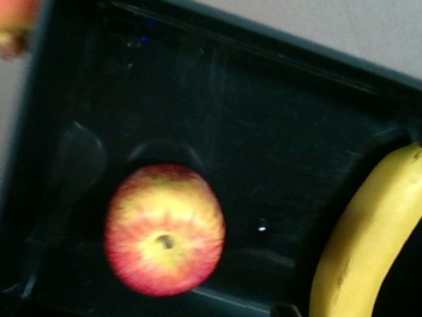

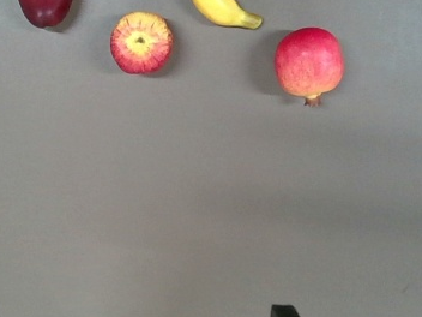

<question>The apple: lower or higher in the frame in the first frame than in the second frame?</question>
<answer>Lower.</answer>
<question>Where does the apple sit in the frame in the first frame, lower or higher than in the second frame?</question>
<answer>Lower.</answer>
